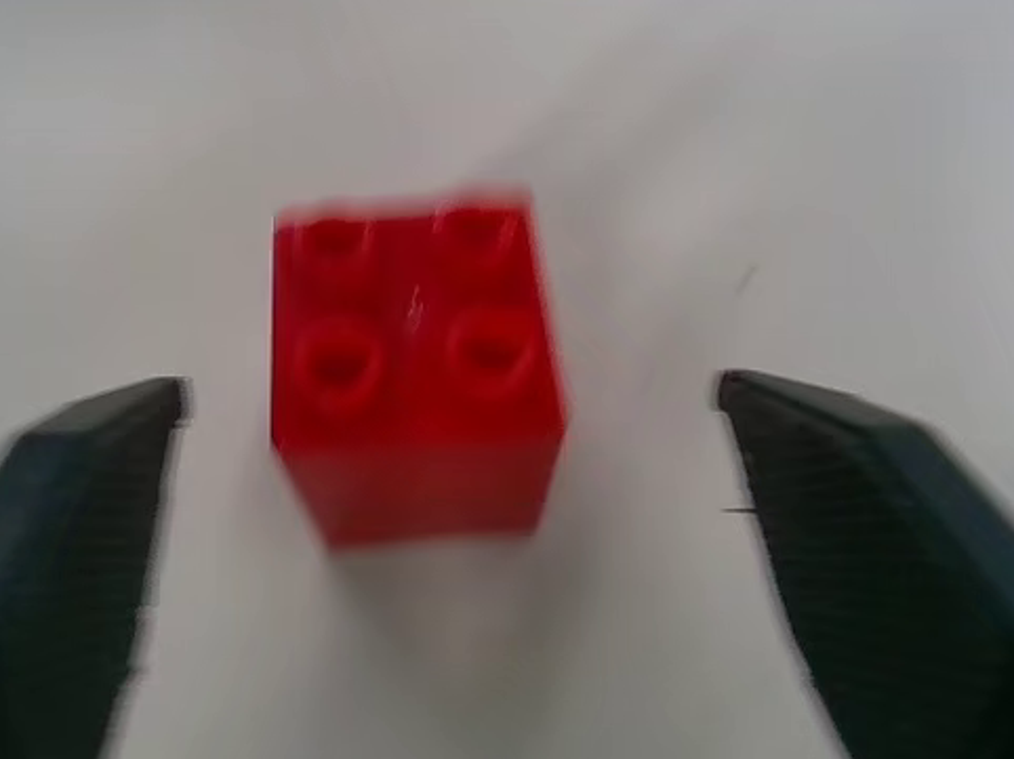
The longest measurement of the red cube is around 0.048 metres.
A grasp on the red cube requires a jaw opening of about 0.034 metres.
